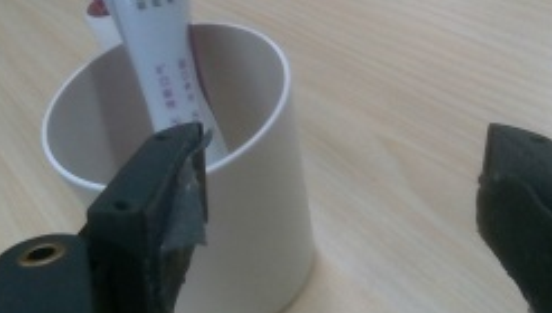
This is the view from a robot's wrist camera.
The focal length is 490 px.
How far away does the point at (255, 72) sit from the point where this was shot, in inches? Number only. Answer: 6.8
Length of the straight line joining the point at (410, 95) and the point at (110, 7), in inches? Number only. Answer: 7.2
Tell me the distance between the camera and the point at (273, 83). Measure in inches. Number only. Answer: 6.6
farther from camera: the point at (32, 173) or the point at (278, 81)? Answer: point at (32, 173)
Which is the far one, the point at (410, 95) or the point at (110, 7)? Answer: point at (410, 95)
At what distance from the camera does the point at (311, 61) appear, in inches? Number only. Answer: 12.0
